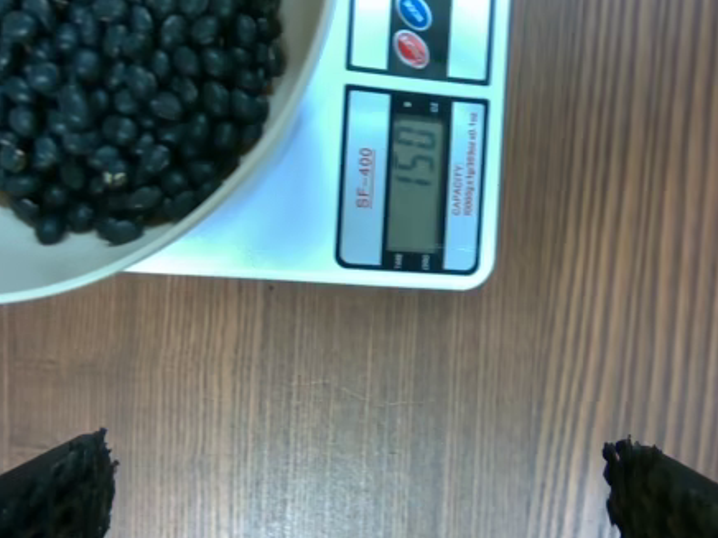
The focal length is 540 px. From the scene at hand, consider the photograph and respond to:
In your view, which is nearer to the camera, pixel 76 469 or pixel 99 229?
pixel 76 469

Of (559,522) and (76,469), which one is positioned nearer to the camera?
(76,469)

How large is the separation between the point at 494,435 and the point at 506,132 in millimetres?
126

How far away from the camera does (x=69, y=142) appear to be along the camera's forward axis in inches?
6.39

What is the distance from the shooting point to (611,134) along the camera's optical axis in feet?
0.72

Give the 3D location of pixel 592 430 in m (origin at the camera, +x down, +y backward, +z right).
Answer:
(0.068, -0.221, 0.099)

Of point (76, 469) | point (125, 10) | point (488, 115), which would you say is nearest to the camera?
point (76, 469)

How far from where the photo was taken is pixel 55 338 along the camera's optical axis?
219 millimetres

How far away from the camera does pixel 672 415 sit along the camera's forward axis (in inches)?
8.72

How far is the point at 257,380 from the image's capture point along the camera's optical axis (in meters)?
0.22

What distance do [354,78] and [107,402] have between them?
0.16 metres

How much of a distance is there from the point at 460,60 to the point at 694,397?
171 mm

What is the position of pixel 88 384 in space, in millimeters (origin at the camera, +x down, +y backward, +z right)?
(47, -219, -111)

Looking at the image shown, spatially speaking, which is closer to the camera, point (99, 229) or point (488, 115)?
point (99, 229)

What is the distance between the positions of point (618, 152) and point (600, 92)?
0.03 metres

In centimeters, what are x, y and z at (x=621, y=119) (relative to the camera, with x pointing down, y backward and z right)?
(-6.2, -21.9, 10.9)

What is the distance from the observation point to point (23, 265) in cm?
15.2

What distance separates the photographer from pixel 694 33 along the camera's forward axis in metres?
0.22

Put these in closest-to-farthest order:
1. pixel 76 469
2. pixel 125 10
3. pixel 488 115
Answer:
pixel 76 469 → pixel 125 10 → pixel 488 115

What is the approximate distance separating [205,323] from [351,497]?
94 millimetres

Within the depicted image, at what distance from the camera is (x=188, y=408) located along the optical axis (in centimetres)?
21.9

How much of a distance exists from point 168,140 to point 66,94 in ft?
0.10

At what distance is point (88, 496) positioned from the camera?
3.48 inches
